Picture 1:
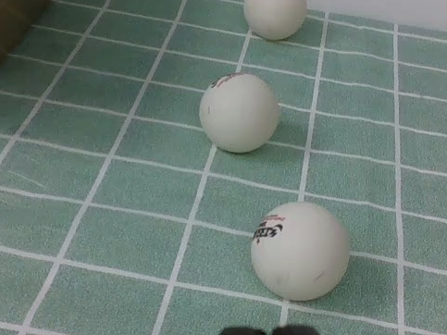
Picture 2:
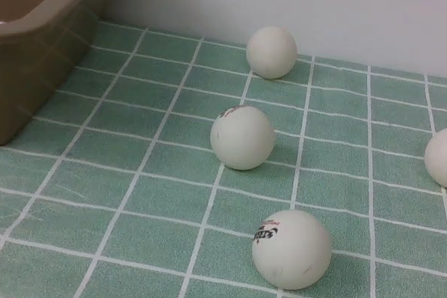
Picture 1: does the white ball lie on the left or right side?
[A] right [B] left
A
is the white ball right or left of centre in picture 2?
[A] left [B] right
B
